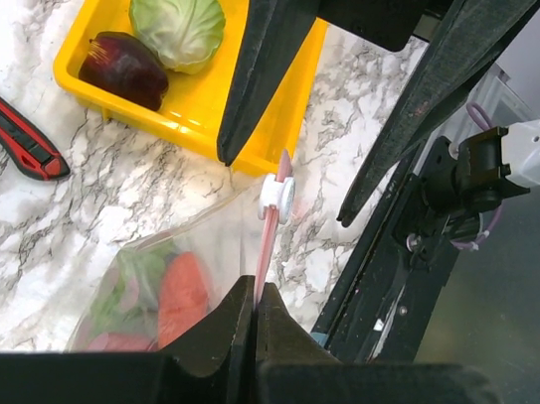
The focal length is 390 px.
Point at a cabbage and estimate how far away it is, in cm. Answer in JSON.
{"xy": [182, 30], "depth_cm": 39.1}
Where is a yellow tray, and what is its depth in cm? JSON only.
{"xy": [184, 113], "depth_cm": 45.7}
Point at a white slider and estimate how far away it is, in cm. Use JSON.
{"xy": [276, 194], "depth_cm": 12.3}
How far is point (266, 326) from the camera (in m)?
0.097
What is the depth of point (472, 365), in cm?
56.1
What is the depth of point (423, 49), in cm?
63.5
